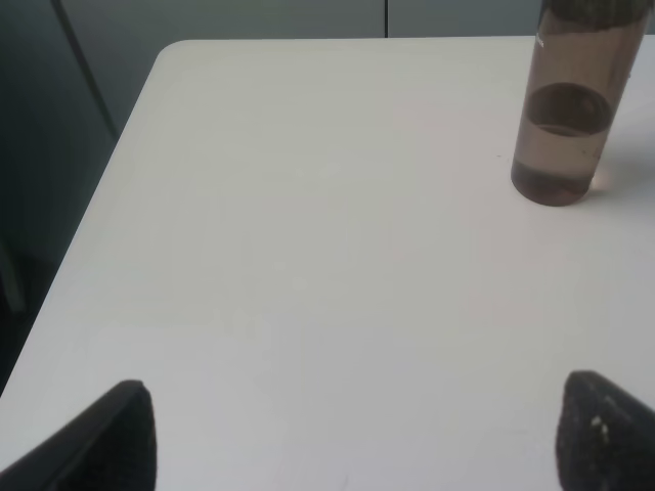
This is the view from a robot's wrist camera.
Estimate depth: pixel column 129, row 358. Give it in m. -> 0.364 meters
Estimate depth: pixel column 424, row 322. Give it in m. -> 0.363 meters
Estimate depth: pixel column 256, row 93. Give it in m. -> 0.547 meters
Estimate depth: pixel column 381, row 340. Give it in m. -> 0.357 meters
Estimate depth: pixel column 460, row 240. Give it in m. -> 0.406 meters
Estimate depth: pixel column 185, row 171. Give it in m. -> 0.479 meters
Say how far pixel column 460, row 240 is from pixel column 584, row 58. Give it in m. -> 0.129 meters
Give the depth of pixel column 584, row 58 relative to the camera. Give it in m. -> 0.358 meters
